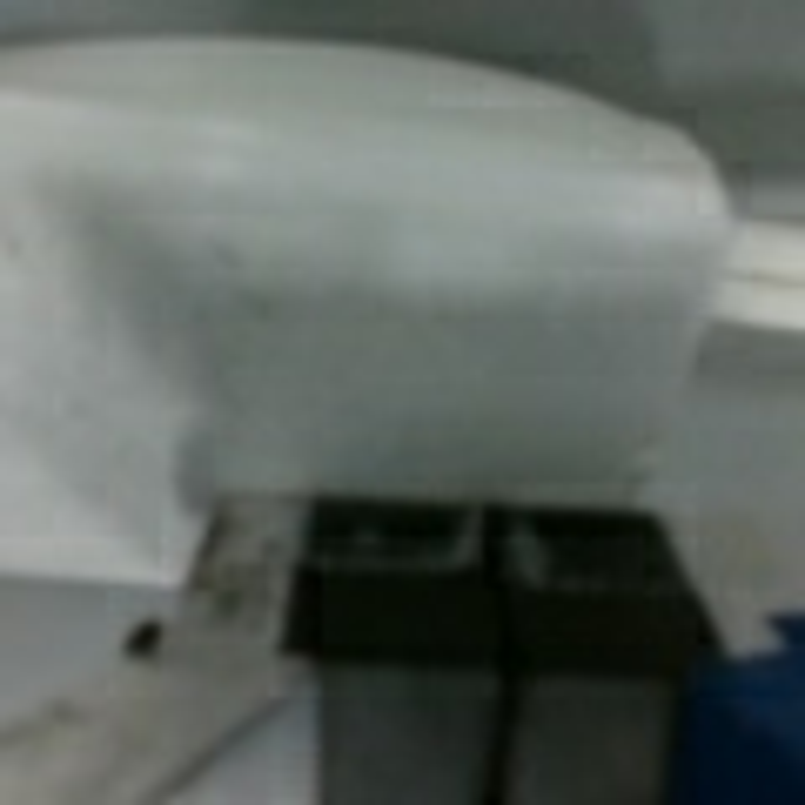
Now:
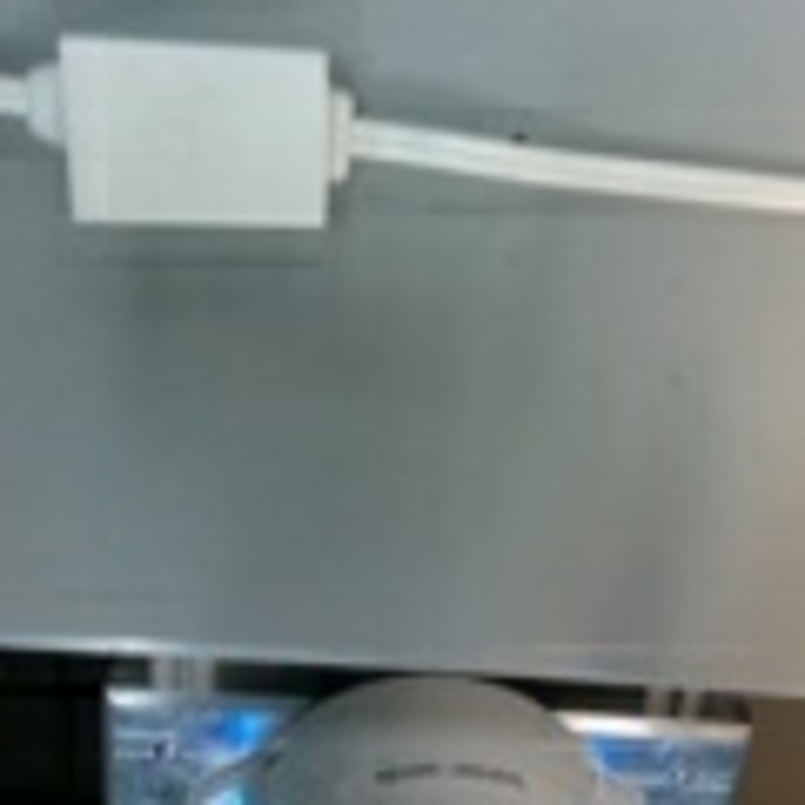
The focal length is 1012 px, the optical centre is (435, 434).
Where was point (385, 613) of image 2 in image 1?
out of view
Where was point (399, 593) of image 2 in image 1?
out of view
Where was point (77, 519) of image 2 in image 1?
out of view
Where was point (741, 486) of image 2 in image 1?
out of view
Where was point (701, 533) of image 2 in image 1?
out of view
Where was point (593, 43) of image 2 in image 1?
out of view
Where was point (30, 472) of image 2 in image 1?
out of view
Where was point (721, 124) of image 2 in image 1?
out of view
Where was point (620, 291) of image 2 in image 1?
out of view
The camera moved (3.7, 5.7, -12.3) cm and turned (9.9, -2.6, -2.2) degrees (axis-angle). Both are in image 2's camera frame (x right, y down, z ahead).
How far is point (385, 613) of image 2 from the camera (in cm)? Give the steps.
In image 1: out of view, so can't triangulate
Estimated depth ≈ 25.0 cm
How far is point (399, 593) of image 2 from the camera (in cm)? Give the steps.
In image 1: out of view, so can't triangulate
Estimated depth ≈ 24.8 cm
